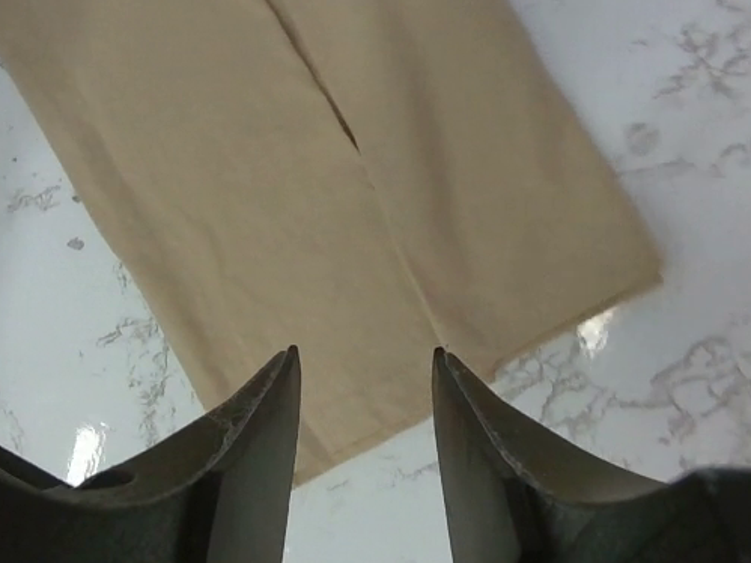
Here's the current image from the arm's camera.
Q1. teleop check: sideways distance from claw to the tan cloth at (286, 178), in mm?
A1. Looks like 38 mm to the left.

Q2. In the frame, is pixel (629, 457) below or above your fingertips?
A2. In the frame, pixel (629, 457) is below the fingertips.

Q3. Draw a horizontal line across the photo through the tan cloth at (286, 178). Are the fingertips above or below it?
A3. The fingertips appear below the tan cloth at (286, 178) in the photo.

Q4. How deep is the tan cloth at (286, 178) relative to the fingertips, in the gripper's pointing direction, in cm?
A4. About 13.9 cm.

